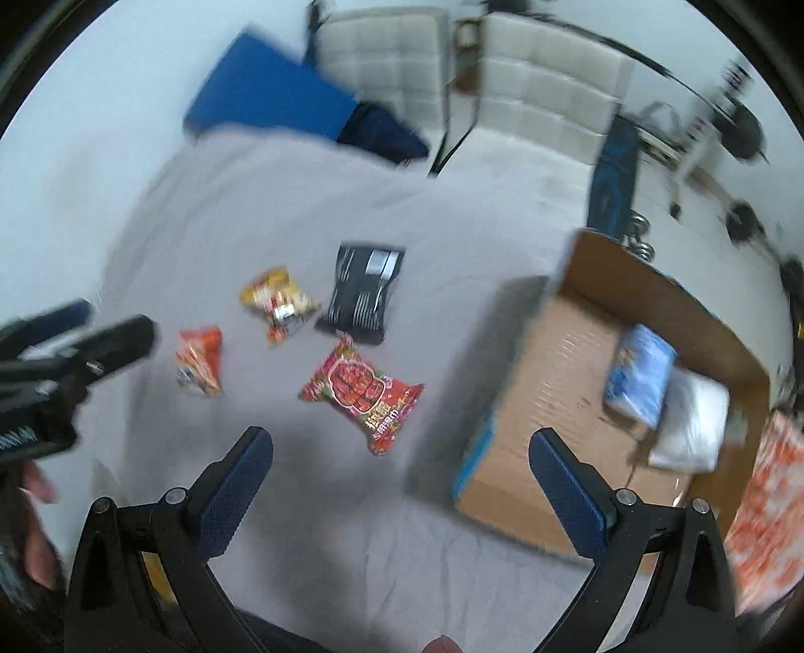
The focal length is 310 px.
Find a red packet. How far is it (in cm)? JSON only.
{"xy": [363, 391], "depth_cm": 31.5}
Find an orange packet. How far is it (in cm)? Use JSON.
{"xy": [200, 359], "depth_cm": 34.7}
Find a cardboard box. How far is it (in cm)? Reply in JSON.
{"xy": [563, 352], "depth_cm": 31.6}
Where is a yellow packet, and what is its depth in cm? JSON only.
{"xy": [275, 298], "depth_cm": 35.0}
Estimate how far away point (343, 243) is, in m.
0.391
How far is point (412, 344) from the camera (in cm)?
34.6
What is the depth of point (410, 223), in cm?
38.3
